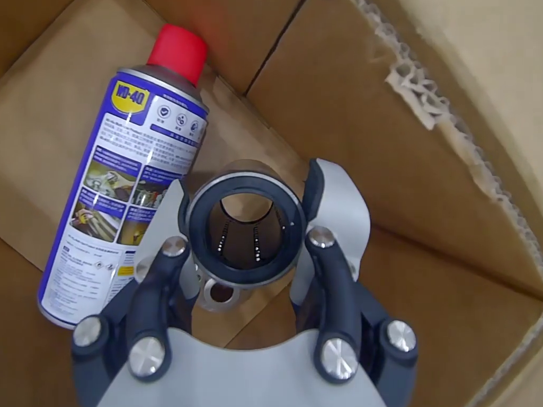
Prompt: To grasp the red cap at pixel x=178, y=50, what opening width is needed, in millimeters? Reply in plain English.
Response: The breadth of the red cap at pixel x=178, y=50 is about 33 mm.

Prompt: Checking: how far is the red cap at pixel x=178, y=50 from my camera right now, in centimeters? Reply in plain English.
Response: The range from the camera to the red cap at pixel x=178, y=50 is 15.8 cm.

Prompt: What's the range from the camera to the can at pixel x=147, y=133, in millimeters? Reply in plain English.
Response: The can at pixel x=147, y=133 lies at roughly 145 mm from the camera.

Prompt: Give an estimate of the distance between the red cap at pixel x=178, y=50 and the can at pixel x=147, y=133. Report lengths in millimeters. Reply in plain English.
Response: The red cap at pixel x=178, y=50 and the can at pixel x=147, y=133 are 59 mm apart.

